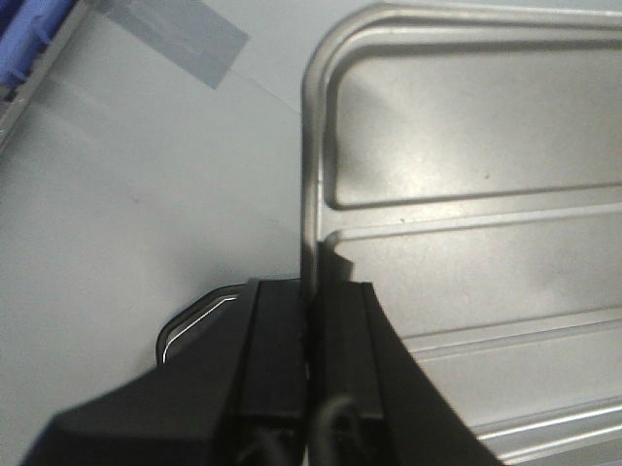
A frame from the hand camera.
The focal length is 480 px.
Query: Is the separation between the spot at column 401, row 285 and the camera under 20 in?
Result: yes
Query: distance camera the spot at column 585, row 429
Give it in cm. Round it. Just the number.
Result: 20
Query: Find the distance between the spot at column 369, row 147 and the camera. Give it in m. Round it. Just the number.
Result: 0.14
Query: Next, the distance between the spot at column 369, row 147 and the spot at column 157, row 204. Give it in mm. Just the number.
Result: 824
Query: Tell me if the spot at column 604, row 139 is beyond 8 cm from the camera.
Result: yes
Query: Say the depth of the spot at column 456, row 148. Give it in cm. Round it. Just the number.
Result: 16
